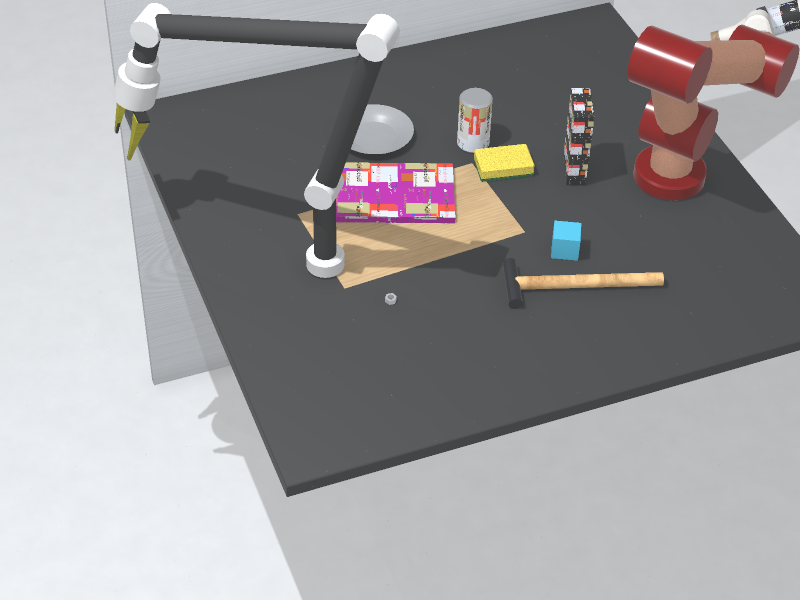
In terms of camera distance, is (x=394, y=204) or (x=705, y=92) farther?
(x=705, y=92)

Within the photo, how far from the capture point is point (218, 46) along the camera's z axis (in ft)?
11.256

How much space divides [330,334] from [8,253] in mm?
1675

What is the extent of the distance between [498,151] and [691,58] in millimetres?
509

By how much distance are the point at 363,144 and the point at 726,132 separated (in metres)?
1.774

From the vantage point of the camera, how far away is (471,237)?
3.176 meters

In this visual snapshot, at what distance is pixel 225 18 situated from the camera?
281.1cm

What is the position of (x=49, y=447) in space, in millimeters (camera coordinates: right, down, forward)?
(-832, 350, 3904)

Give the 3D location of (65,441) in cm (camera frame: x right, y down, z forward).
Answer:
(-79.7, 33.7, 391.8)

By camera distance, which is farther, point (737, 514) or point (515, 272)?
point (737, 514)

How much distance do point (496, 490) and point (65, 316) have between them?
121.4 centimetres

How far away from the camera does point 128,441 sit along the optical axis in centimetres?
392.2

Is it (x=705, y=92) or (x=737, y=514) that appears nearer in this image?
(x=737, y=514)

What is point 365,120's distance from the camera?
3416 millimetres

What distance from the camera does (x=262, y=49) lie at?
11.411 ft

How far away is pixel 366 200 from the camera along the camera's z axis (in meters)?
3.224

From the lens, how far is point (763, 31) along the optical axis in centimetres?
325.6
